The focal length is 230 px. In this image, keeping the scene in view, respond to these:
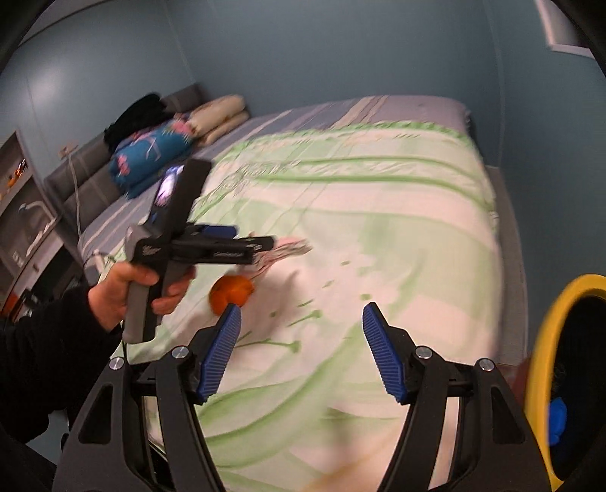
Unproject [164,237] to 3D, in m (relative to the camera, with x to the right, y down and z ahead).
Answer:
(-0.124, -0.008, 0.182)

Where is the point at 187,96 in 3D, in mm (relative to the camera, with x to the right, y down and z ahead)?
(-1181, -1527, 1795)

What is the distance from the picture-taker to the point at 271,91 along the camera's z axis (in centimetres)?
163.9

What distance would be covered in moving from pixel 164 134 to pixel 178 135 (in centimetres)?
10.7

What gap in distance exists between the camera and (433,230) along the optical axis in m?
0.287

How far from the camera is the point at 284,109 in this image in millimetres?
1729

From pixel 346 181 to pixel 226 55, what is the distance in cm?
205.1

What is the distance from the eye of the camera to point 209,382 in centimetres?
6.9

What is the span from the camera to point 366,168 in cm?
47.0

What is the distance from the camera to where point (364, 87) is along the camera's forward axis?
1.291 metres

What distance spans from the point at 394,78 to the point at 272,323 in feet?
5.221

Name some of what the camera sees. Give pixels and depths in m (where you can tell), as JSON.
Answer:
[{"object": "grey headboard", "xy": [87, 167]}, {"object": "orange", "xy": [232, 293], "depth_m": 0.285}]

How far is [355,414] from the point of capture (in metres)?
0.166

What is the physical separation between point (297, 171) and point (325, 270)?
0.350 metres

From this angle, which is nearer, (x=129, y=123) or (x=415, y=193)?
(x=415, y=193)

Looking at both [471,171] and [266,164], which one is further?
[266,164]

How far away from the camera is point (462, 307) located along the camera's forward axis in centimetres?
20.4

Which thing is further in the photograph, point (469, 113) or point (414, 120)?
point (469, 113)
